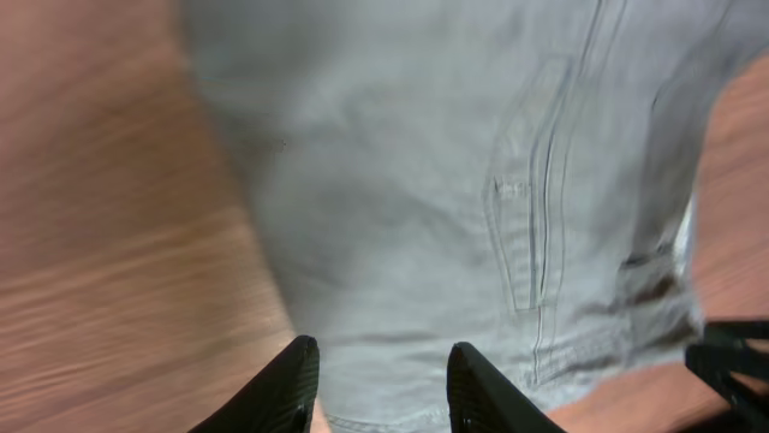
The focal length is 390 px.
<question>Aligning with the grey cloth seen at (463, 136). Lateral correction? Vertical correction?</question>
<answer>right: 1.6 inches and up: 0.8 inches</answer>
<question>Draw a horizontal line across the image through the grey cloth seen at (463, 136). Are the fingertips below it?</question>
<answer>yes</answer>
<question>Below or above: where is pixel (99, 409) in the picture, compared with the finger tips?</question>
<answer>below</answer>
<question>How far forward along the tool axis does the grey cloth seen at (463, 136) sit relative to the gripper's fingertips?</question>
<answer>5.3 inches</answer>
